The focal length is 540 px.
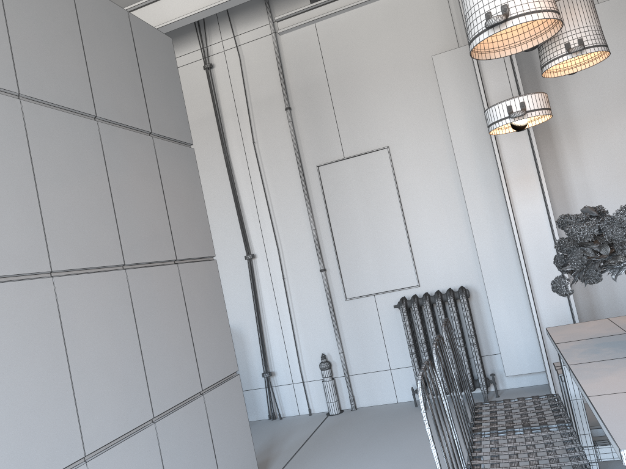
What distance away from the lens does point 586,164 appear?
4403 millimetres

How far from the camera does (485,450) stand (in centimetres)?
353

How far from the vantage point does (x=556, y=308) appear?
4062mm

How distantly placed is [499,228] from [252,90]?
9.04 ft

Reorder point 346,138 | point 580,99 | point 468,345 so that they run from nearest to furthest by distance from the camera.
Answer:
point 580,99
point 468,345
point 346,138

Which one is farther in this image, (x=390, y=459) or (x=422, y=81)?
(x=422, y=81)

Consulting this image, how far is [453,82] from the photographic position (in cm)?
472

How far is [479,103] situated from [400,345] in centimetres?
228

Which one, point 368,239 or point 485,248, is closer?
point 485,248

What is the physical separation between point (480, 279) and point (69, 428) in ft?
11.8

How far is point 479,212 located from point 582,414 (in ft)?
6.94

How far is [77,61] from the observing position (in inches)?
114

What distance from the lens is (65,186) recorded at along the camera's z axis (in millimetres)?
2598

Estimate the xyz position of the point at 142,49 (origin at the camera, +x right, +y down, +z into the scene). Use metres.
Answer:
(-1.11, -1.21, 3.53)

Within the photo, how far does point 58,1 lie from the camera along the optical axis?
285 centimetres

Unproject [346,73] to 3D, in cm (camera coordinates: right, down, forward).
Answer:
(32, -154, 518)

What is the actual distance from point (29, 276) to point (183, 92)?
382 centimetres

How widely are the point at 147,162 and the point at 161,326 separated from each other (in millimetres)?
1000

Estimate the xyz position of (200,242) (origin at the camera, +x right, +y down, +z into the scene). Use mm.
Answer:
(-765, 56, 3696)

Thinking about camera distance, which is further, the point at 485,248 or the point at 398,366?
the point at 398,366

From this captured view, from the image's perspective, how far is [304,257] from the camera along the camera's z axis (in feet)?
17.5

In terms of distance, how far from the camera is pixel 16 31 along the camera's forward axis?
2.52 metres

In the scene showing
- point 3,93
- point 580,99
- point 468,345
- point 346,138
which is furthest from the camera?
point 346,138
